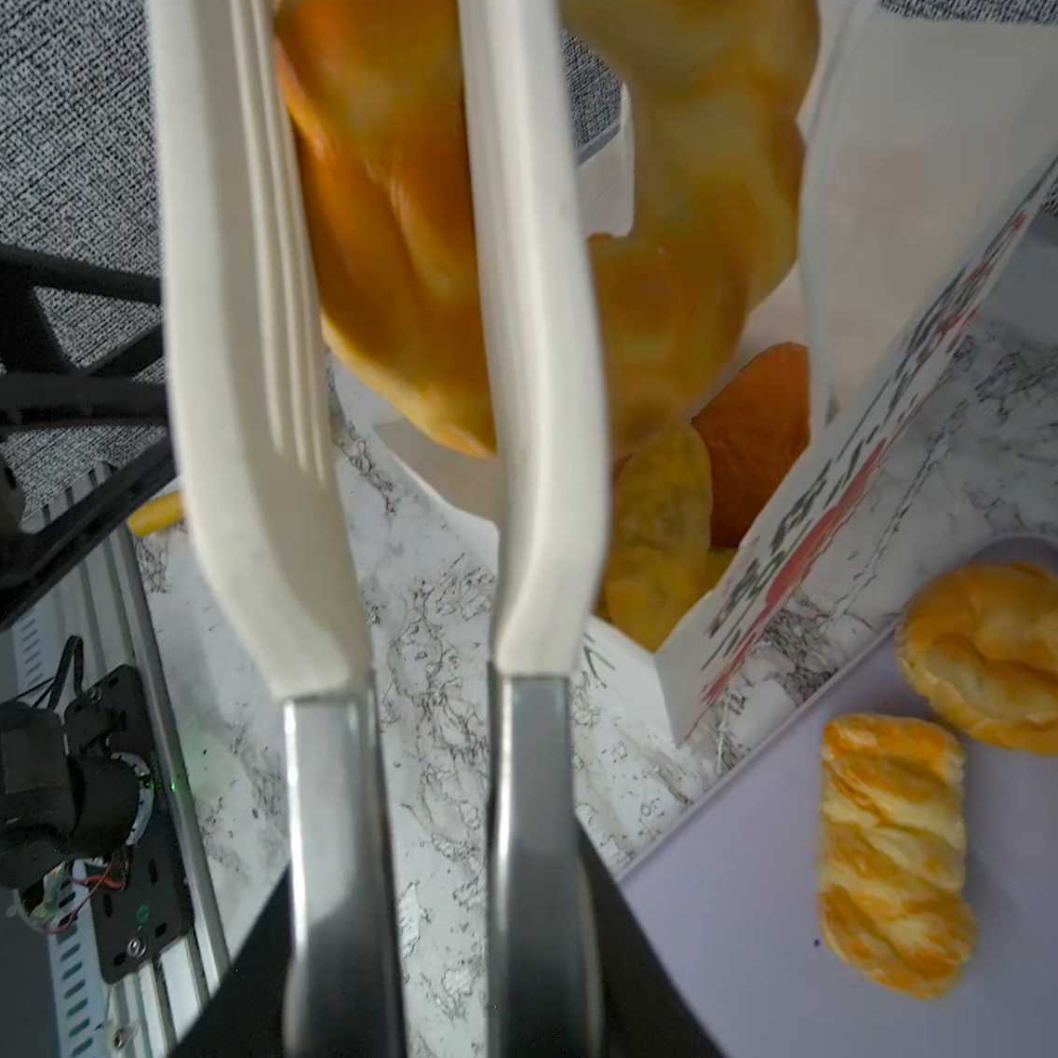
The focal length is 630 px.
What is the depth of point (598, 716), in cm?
39.8
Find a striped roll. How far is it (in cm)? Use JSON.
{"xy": [894, 854], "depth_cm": 28.8}
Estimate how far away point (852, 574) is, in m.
0.381
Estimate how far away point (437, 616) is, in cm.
46.3
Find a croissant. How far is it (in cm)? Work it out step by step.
Pixel: (1009, 656)
Endpoints: (977, 738), (1050, 573)
Size in the image = sqrt((1050 - 977)**2 + (738 - 573)**2) = 180 px
Actual size ~ 8.5 cm
Depth = focal length * actual size / size in the image = 630 * 8.5 / 180 = 29.8 cm
